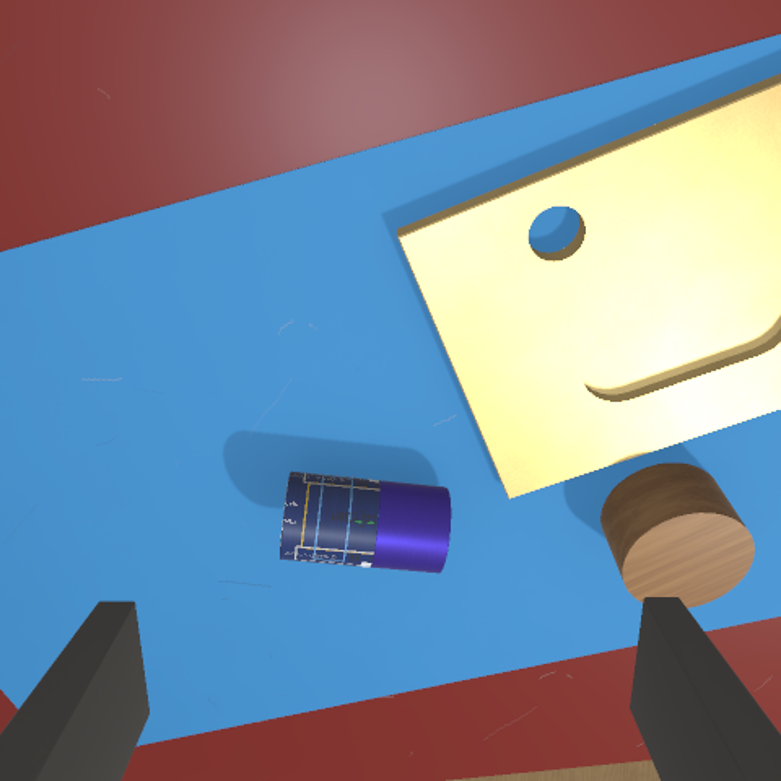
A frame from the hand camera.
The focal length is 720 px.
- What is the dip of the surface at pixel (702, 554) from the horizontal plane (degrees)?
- 0°
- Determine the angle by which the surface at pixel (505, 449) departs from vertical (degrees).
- 90°
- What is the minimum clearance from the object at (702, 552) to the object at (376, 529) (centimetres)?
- 6.6 cm
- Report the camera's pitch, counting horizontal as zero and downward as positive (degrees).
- 59°
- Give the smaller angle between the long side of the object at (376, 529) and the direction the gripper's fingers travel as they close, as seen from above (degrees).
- 9°
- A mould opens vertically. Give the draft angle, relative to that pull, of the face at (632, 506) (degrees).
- 0°
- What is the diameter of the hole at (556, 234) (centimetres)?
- 1.8 cm
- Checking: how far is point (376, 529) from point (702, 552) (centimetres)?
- 12.3 cm
